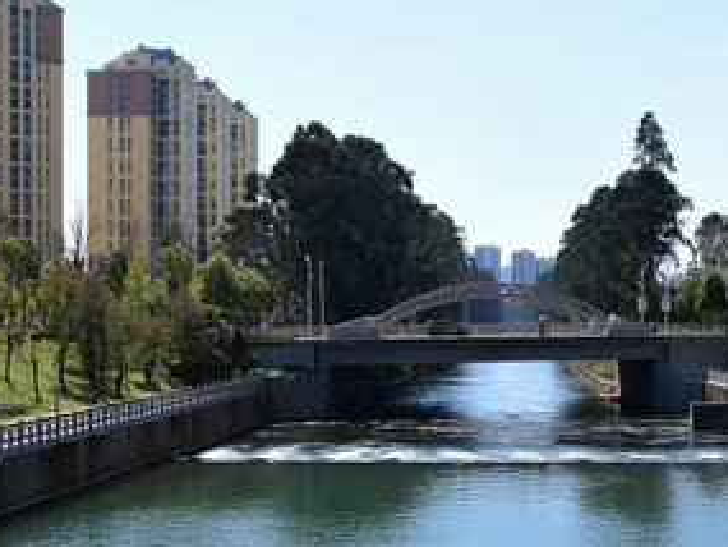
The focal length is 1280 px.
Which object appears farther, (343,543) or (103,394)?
(103,394)

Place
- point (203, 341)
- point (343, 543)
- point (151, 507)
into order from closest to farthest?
1. point (343, 543)
2. point (151, 507)
3. point (203, 341)

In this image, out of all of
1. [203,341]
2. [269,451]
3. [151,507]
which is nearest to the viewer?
[151,507]

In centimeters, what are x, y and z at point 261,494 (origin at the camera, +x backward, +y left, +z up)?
(-5051, 391, -859)

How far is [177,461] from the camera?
199 ft

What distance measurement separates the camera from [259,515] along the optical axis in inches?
1799

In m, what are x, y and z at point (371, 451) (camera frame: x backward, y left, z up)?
(-63.51, -0.43, -8.77)

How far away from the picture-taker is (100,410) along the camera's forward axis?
179ft

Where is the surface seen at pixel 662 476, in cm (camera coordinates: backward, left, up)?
(-5227, -1242, -847)

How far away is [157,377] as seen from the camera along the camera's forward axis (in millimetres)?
75982

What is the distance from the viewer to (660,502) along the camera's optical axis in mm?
45808

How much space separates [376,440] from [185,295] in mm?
17959

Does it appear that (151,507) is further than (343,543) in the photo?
Yes

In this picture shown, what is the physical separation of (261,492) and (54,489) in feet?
25.5

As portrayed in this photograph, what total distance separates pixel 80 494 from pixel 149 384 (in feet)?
75.5

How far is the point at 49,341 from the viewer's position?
3049 inches

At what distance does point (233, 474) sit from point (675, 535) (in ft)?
75.8

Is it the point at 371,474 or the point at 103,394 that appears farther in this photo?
the point at 103,394

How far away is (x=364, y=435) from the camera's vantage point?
7156 centimetres

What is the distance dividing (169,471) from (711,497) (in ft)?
78.2

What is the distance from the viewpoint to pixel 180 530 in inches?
1674

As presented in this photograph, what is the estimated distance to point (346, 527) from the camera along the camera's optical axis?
42.7 m

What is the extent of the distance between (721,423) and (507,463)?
18.3 meters
